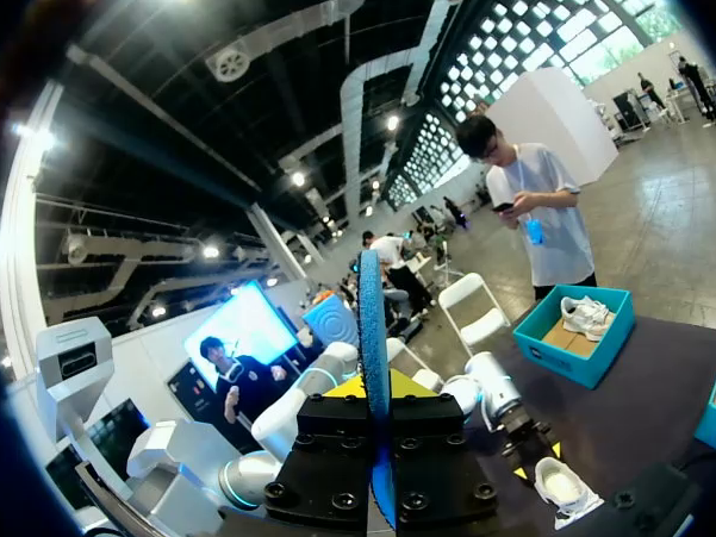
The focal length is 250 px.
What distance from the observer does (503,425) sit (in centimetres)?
43.8

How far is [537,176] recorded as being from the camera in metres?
0.85

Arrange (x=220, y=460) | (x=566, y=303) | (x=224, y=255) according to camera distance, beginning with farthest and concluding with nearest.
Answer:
(x=224, y=255) → (x=566, y=303) → (x=220, y=460)

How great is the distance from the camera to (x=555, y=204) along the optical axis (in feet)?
2.62

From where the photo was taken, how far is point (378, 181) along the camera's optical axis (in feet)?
24.33

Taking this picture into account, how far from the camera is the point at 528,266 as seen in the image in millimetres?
2979

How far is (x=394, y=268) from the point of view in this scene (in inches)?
170.90

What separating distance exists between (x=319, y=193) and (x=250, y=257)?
2.74m

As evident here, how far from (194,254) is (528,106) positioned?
8.15 meters

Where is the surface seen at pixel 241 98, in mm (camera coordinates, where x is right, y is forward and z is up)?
(-1977, 3074, 2771)

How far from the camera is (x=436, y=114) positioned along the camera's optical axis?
6.29m

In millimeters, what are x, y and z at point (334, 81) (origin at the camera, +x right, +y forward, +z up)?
(-560, 3865, 3623)

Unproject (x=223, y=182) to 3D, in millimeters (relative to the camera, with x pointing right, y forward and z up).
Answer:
(-2847, 4499, 1795)

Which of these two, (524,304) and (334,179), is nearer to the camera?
(524,304)

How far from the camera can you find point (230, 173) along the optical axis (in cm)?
448.2

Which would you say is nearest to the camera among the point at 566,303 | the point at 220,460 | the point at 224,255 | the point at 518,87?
the point at 220,460

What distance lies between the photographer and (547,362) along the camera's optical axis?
0.62m

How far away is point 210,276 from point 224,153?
3457mm

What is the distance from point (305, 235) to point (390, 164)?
3414mm

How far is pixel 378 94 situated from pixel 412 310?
4.85 metres

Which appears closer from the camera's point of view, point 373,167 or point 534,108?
point 534,108

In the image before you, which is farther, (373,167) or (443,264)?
(373,167)

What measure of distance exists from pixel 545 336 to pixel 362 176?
732.1 centimetres
